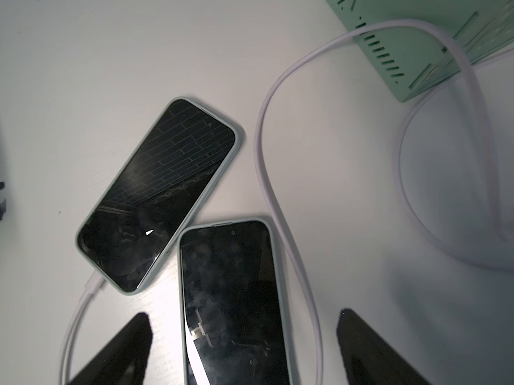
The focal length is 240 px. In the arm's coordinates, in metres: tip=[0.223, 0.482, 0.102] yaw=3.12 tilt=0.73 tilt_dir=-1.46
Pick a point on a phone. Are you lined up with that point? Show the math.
Phone: pixel (159, 190)
Where the gripper would land, going straight down: (251, 289)
Offset right in the picture ≈ -0.076 m
Offset up in the picture ≈ 0.069 m
Picture right, in the arm's axes = (cos(yaw), sin(yaw)) = (cos(3.12), sin(3.12)) = (-1.000, 0.022)
Picture up, in the arm's axes = (-sin(yaw), cos(yaw)) = (-0.022, -1.000)
Move = offset right · picture right + offset up · picture up = -0.076 · (-1.000, 0.022) + 0.069 · (-0.022, -1.000) = (0.074, -0.071) m
New position = tip + move = (0.223, 0.482) + (0.074, -0.071) = (0.297, 0.411) m
Length of the move = √(0.074² + (-0.071)²) = 0.103 m
Lined up (within 0.02 m)? 0.103 ≥ 0.02, so no
